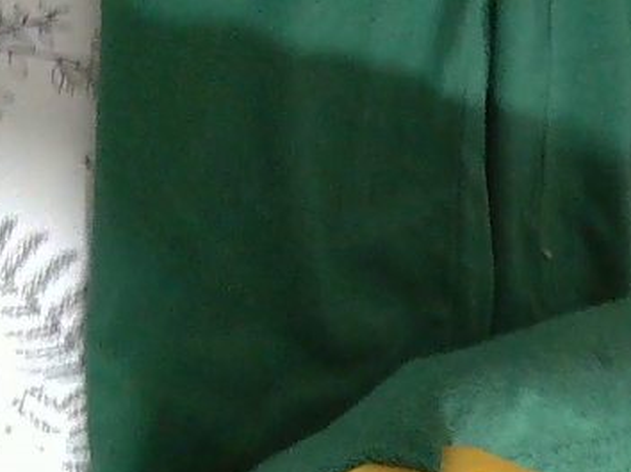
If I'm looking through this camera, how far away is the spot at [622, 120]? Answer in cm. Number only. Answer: 25.0
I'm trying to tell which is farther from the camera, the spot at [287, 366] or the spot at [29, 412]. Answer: spot at [287, 366]
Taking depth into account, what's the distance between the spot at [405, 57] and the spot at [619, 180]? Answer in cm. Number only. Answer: 10.6
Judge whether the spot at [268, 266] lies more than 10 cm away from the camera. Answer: yes
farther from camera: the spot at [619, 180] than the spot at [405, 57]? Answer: yes
